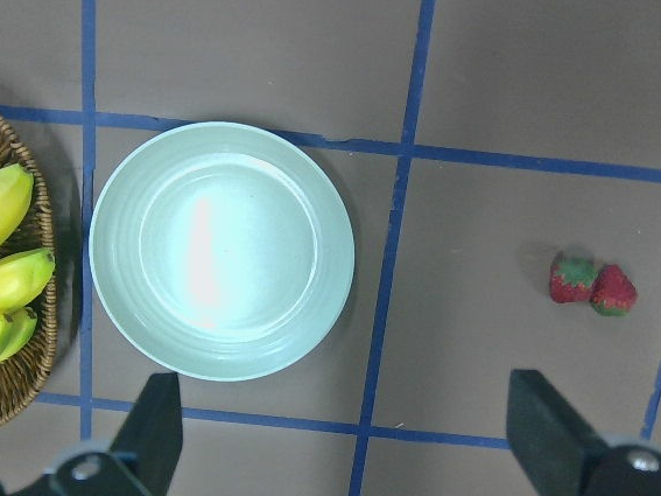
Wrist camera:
1. Quick check: is the plate at pixel (220, 246) more than 50 centimetres away from the fingertips on the gripper, as the crow flies? Yes or no?
no
2. in this photo, which way does the plate at pixel (220, 246) have to slide to end up at the strawberry at pixel (614, 293): right or left?
right
